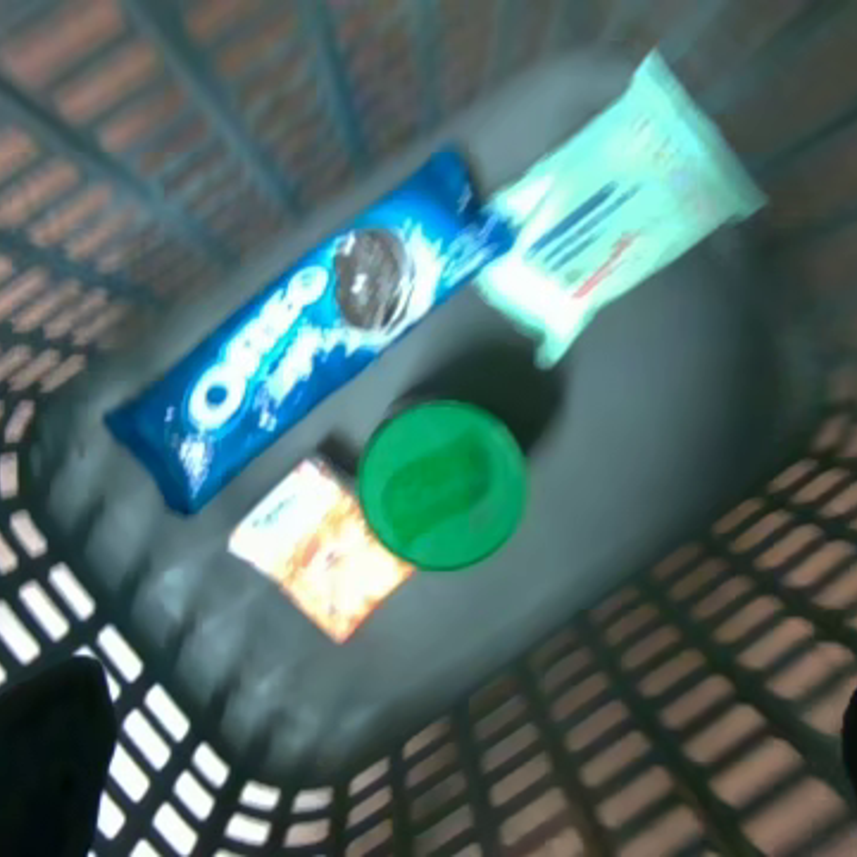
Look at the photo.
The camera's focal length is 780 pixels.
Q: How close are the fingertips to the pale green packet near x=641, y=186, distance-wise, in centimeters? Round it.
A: Something like 32 centimeters.
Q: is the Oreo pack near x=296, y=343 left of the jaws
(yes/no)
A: yes
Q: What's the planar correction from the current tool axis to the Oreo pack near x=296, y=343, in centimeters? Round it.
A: Go 8 centimeters left and 5 centimeters down.
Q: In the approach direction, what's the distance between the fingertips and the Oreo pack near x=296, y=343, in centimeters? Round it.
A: The Oreo pack near x=296, y=343: 26 centimeters.
